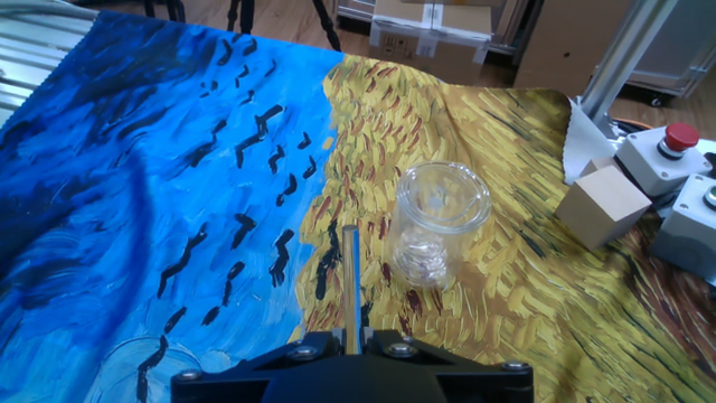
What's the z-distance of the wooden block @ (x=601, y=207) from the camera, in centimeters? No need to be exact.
about 52cm
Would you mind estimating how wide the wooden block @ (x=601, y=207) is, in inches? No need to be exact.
about 3in
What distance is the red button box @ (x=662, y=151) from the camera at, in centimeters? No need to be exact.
about 56cm
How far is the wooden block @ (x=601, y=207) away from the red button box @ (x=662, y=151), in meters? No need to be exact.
about 0.11m
